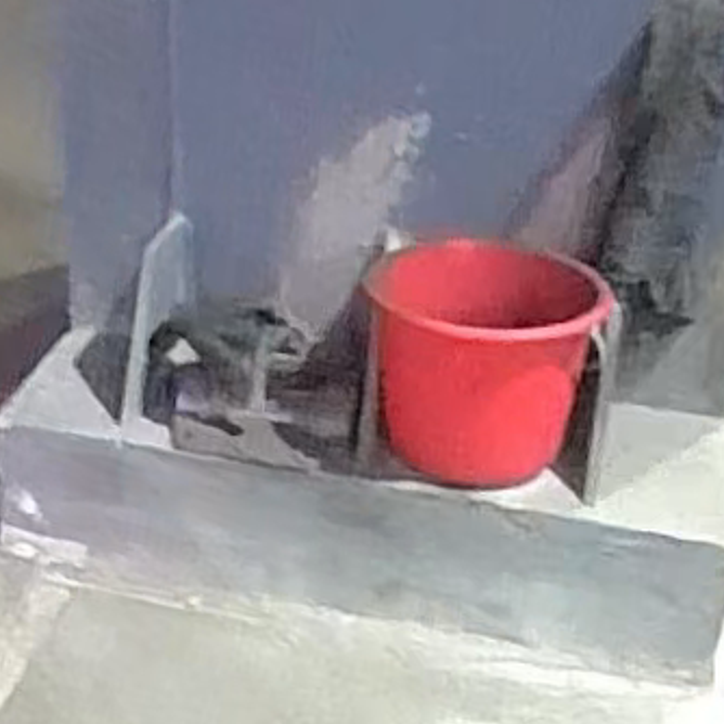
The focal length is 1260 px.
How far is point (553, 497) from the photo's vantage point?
1175 millimetres

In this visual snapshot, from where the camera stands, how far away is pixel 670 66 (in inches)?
46.33

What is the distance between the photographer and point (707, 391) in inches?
51.89

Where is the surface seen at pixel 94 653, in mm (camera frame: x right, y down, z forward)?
(-257, 280, 1196)

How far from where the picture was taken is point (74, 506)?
50.08 inches

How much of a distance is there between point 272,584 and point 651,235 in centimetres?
50.5

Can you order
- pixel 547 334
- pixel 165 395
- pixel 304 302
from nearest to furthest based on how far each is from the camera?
pixel 547 334 → pixel 165 395 → pixel 304 302

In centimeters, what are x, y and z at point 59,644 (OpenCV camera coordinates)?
(-29.2, 27.3, 120.2)

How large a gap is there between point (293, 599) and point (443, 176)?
46.4 centimetres

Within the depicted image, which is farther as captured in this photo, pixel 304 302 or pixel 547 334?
pixel 304 302

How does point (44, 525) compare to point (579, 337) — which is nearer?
point (579, 337)

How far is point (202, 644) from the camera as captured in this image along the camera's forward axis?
1.218 metres

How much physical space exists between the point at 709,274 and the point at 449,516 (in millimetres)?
344

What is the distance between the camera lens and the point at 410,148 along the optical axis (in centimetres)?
127.9

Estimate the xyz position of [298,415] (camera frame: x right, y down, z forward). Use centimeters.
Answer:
(-6.4, 5.3, 124.9)

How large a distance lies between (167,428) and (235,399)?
0.072m

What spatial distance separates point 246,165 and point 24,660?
2.008 ft

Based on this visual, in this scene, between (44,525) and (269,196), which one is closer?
(44,525)

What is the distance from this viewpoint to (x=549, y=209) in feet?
4.330

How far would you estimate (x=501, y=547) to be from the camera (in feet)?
3.925

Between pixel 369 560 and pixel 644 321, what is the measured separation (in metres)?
0.363

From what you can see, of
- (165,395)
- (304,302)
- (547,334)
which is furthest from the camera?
(304,302)

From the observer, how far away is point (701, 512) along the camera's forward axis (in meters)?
1.171
